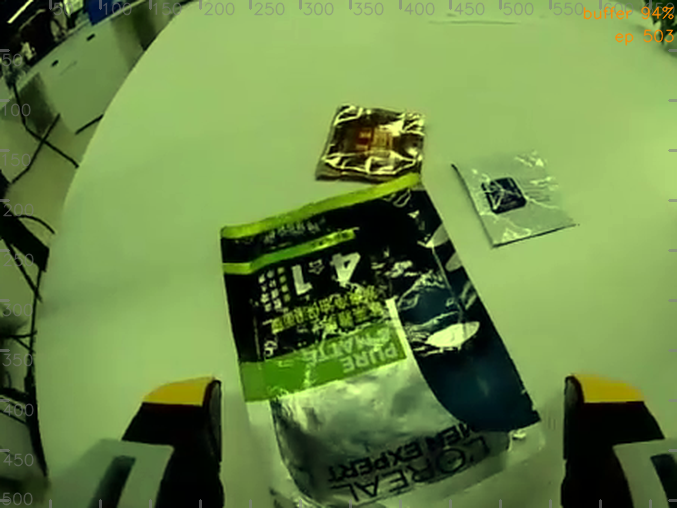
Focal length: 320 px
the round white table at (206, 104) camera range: 26.0 cm.
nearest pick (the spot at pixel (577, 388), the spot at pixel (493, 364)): The spot at pixel (577, 388).
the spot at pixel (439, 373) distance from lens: 12.3 cm.
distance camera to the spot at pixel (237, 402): 13.1 cm.
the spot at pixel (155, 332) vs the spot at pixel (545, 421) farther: The spot at pixel (155, 332).
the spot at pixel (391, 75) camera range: 24.6 cm.
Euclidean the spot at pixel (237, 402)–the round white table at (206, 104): 25.6 cm.
